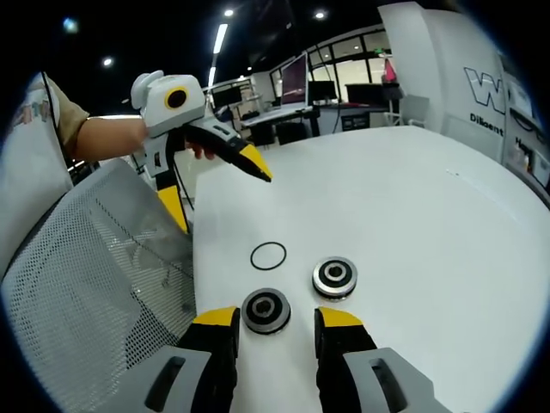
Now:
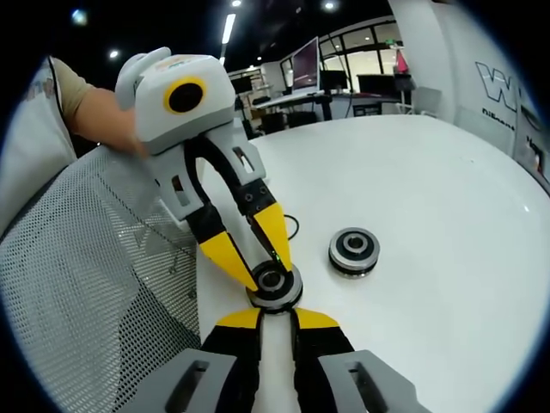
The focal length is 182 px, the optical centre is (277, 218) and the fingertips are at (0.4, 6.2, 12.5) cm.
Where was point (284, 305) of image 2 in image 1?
[275, 328]
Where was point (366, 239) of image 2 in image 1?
[345, 268]
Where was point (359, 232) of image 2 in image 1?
[339, 261]
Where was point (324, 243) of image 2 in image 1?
[309, 270]
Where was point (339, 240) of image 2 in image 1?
[321, 269]
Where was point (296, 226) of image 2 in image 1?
[283, 253]
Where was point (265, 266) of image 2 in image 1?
[258, 294]
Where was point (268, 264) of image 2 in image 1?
[260, 292]
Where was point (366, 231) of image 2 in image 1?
[346, 260]
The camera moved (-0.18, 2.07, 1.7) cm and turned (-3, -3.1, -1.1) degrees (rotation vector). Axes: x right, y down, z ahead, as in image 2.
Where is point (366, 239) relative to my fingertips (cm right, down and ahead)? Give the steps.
Match in image 1: (345, 268)
Lens distortion: too large to triangulate
Estimated depth ≈ 13.2 cm
Right of the camera ≈ 7.1 cm
Down from the camera ≈ 1.7 cm
Offset = (right, down, depth) − fingertips = (7.1, 1.7, 13.2) − (0.4, 6.2, 12.5) = (6.7, -4.5, 0.7) cm
Between the fingers? no
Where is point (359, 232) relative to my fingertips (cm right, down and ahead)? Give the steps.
Match in image 1: (339, 261)
Lens distortion: too large to triangulate
Estimated depth ≈ 14.3 cm
Right of the camera ≈ 7.0 cm
Down from the camera ≈ 1.2 cm
Offset = (right, down, depth) − fingertips = (7.0, 1.2, 14.3) − (0.4, 6.2, 12.5) = (6.6, -5.0, 1.8) cm
Between the fingers? no
